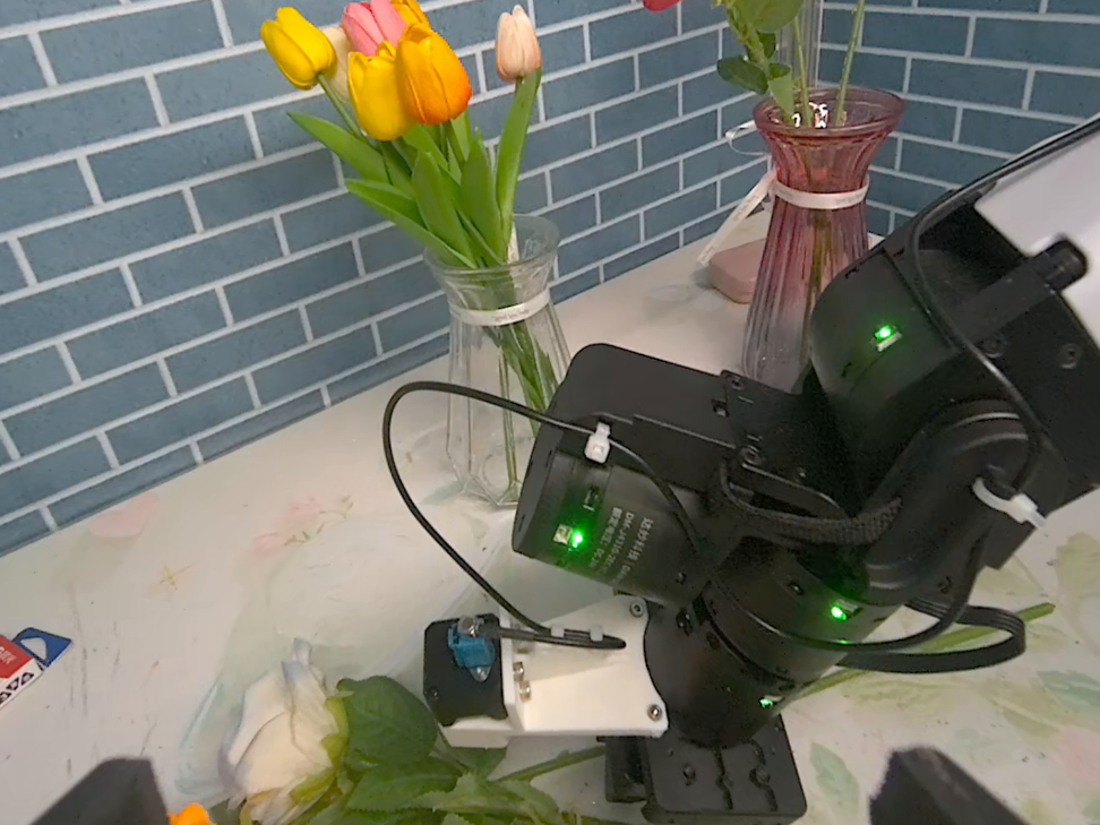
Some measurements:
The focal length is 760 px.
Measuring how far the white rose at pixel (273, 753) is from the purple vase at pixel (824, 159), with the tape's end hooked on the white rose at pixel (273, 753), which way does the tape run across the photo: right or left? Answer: right
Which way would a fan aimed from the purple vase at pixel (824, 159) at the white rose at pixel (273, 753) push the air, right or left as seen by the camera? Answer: left
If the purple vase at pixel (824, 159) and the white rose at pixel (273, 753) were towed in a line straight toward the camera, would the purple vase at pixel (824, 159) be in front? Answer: no
